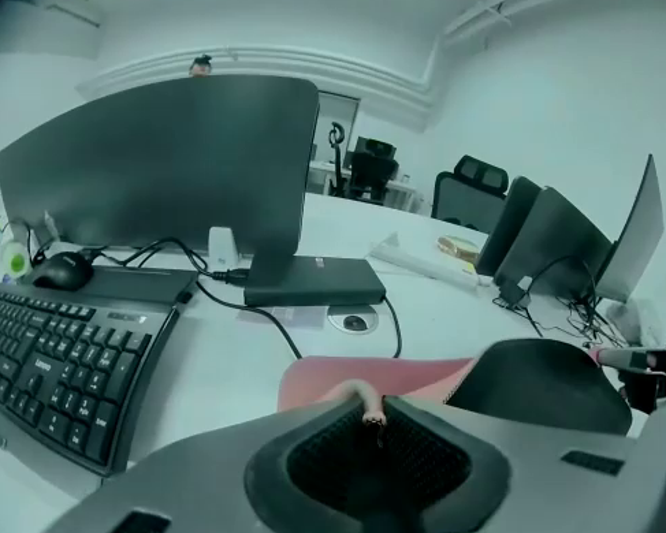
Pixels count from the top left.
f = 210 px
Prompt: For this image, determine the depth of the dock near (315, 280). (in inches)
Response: 10.4 inches.

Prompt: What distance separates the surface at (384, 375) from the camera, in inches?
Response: 6.8 inches.

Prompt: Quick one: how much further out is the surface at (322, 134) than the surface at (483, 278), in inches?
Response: 97.9 inches.

